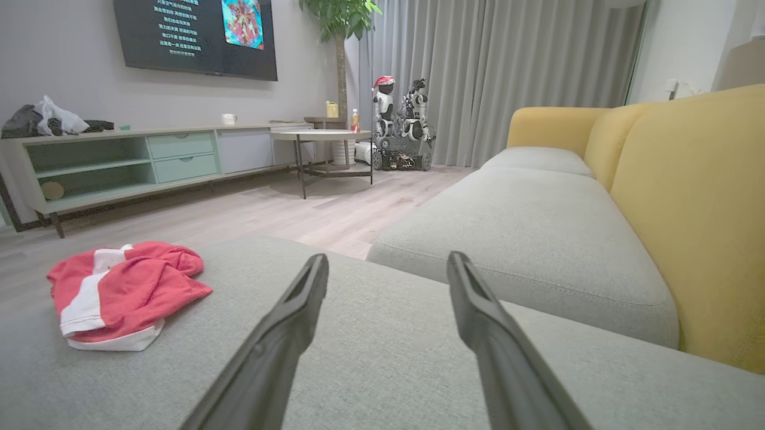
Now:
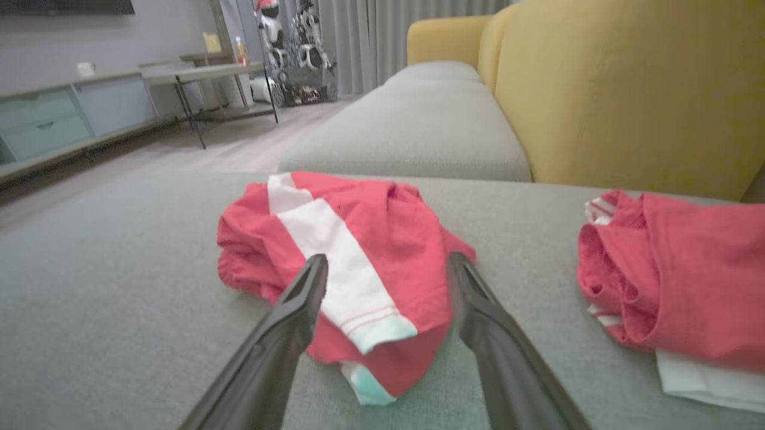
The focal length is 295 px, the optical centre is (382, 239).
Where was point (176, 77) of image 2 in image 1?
[296, 136]
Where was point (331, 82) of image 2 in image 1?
[428, 152]
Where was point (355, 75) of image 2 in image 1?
[451, 148]
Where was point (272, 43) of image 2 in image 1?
[382, 114]
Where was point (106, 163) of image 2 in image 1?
[223, 197]
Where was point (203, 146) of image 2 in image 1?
[304, 195]
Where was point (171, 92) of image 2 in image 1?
[289, 146]
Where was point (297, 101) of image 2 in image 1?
[393, 166]
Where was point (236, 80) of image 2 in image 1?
[344, 142]
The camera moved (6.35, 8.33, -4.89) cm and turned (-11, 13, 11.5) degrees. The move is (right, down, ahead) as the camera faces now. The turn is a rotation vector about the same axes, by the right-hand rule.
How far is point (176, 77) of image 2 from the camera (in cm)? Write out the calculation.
Match in image 1: (296, 136)
Lens distortion: small
Corrected for the turn = (296, 136) rotated by (11, -13, -11.5) degrees = (174, 82)
Parallax in y = 82 - 77 = 5 px, too small to triangulate
Depth by eye ≈ 174.9 cm
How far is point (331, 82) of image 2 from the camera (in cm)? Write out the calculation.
Match in image 1: (428, 152)
Lens distortion: small
Corrected for the turn = (428, 152) rotated by (11, -13, -11.5) degrees = (336, 85)
Parallax in x = 336 - 331 = 5 px, too small to triangulate
Depth by eye ≈ 318.7 cm
